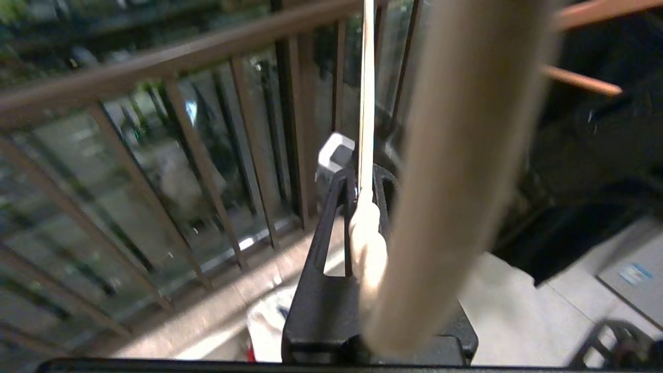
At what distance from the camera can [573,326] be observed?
50.26 inches

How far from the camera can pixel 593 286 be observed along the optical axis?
1380 millimetres

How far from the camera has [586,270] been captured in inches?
55.79

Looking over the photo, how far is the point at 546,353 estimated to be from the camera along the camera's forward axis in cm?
121.2

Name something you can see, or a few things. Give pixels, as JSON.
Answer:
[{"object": "wire", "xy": [366, 103]}]

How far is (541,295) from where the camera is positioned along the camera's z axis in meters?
1.34
